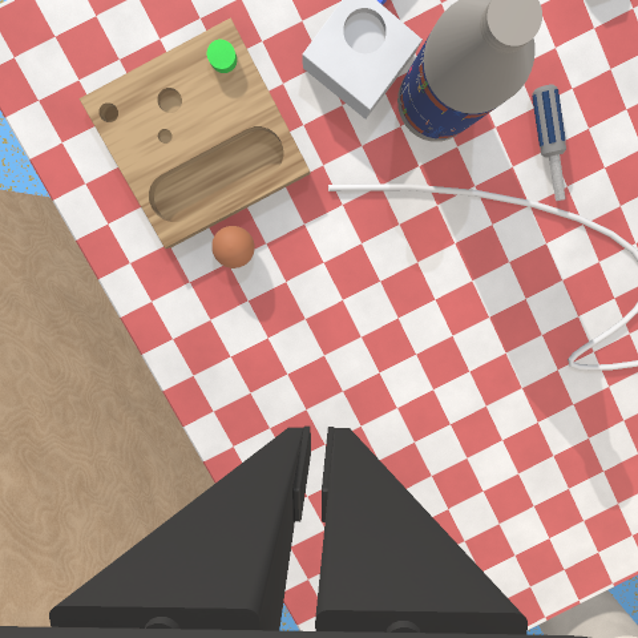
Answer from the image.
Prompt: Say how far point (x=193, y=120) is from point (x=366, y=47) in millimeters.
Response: 150 millimetres

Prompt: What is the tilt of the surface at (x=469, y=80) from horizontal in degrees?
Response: 61 deg

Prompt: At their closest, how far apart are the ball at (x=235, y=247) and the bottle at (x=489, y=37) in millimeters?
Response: 163 millimetres

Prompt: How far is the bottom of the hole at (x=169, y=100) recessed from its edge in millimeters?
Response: 8 millimetres

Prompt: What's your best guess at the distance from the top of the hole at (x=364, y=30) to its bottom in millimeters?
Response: 9 millimetres

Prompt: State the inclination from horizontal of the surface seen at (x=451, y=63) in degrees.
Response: 61 deg

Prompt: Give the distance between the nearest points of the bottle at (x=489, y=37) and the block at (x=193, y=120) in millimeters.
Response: 91 millimetres

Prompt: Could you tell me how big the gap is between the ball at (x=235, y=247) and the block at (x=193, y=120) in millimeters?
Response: 7 millimetres

